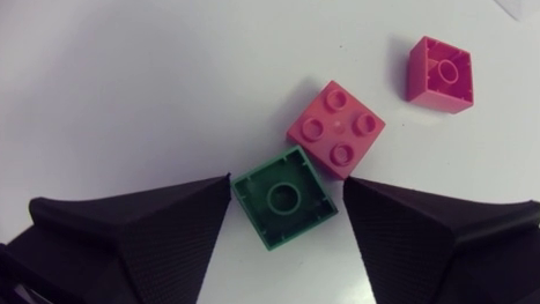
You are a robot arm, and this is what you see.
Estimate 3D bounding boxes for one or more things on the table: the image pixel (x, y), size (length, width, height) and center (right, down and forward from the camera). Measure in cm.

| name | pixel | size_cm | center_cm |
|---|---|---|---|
| pink toy block | [438, 73] | [3.7, 3.7, 2.4] | [8.9, -3.6, 11.5] |

